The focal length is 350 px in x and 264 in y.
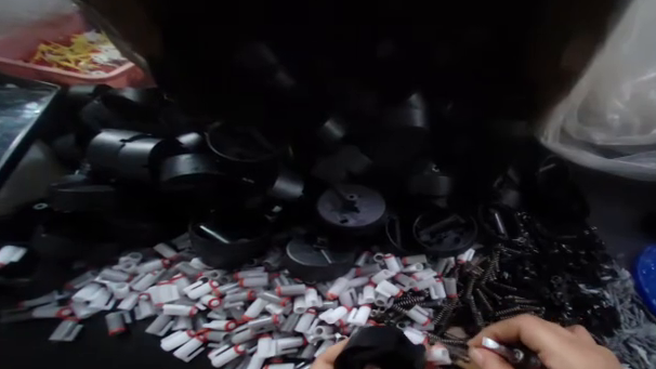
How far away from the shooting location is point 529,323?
0.575 ft

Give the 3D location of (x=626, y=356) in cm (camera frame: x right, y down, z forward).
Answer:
(22.4, 18.0, 20.4)

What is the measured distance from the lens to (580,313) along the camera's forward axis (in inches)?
8.81

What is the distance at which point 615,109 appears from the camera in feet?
0.893

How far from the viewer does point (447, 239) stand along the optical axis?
0.266 m

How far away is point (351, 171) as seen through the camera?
0.293 metres

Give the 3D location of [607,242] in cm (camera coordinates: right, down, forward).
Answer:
(27.5, 7.7, 28.3)

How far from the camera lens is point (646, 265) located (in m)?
0.253

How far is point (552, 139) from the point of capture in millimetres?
306

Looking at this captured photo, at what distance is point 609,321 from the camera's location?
0.713 ft

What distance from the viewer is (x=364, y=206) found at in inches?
9.97
